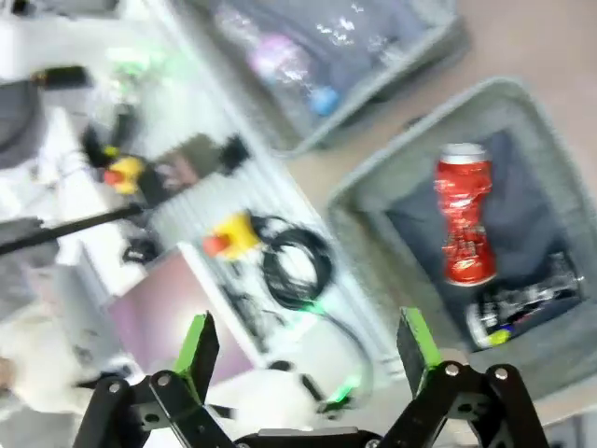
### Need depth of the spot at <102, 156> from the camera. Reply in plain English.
The estimated depth of the spot at <102, 156> from the camera is 33.4 in.

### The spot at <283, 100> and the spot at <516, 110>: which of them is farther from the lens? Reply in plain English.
Of the pair the spot at <283, 100> and the spot at <516, 110>, the one farther out is the spot at <283, 100>.

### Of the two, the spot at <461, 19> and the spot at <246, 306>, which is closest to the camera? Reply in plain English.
Between the spot at <461, 19> and the spot at <246, 306>, the one more in the foreground is the spot at <461, 19>.

